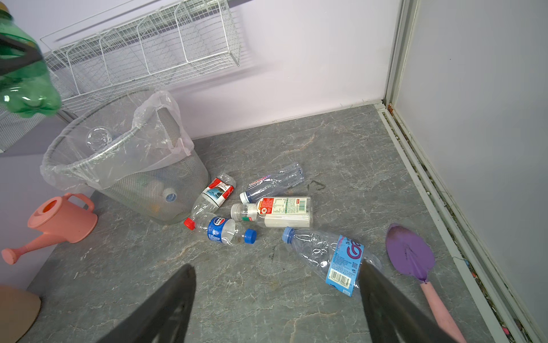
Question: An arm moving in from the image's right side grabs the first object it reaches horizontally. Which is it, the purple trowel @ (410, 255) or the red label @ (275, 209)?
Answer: the purple trowel

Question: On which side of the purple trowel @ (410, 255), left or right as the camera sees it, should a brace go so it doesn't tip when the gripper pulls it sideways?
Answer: left

